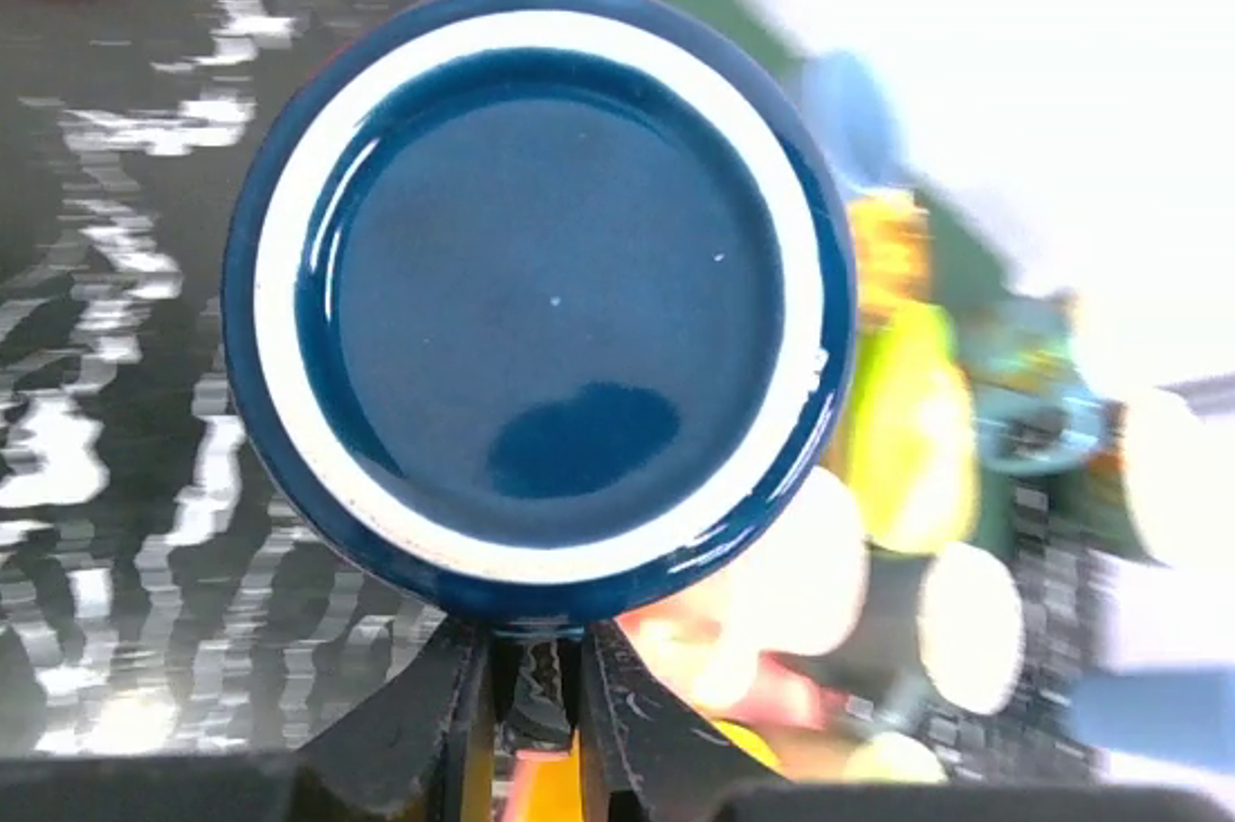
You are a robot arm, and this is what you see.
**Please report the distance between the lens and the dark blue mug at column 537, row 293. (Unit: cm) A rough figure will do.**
Around 11 centimeters

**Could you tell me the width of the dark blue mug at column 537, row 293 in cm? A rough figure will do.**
Around 8 centimeters

